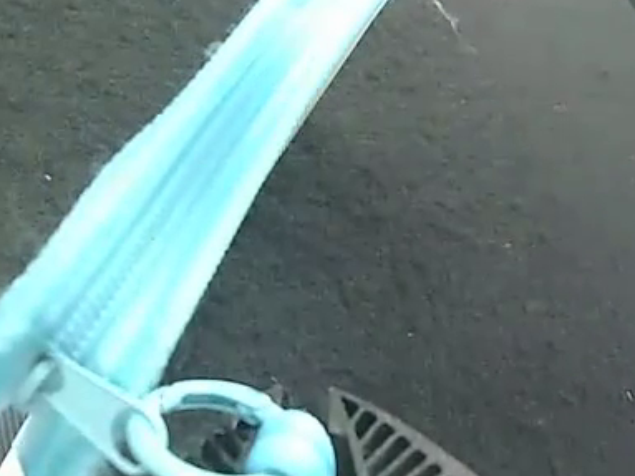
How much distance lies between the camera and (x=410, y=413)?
25.7cm

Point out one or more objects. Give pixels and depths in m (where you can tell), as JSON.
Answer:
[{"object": "slider", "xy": [88, 398], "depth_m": 0.110}, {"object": "blue ring", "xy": [213, 442]}]

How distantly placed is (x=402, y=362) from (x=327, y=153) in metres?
0.09

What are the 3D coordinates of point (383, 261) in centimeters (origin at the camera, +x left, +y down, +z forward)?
(-2.6, 0.9, 29.1)

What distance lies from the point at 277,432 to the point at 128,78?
21.0 centimetres

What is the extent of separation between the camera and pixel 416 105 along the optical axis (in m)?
0.35

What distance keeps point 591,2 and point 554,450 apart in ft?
1.04

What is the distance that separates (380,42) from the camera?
1.204 feet

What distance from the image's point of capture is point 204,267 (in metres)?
0.12

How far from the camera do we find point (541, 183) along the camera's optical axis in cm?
35.5

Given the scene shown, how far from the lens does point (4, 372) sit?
0.11 metres

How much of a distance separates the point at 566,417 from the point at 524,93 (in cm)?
18.1

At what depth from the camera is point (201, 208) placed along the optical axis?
12.4 centimetres

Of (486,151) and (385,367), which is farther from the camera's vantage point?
(486,151)

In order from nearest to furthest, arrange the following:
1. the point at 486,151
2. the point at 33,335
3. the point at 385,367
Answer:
the point at 33,335 → the point at 385,367 → the point at 486,151

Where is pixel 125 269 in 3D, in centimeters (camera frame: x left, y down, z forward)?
(2.9, 0.5, 11.7)

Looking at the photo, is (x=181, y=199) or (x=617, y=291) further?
(x=617, y=291)

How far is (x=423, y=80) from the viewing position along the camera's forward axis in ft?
1.19
